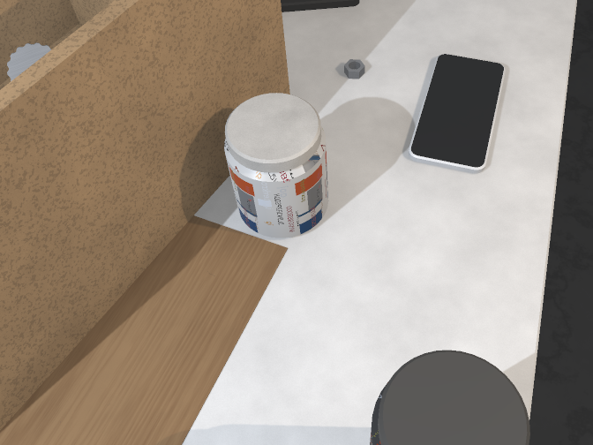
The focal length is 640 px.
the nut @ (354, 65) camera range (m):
0.689
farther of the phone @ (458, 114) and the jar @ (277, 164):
phone
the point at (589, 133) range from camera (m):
1.512
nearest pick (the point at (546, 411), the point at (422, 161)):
point at (422, 161)
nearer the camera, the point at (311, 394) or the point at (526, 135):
point at (311, 394)
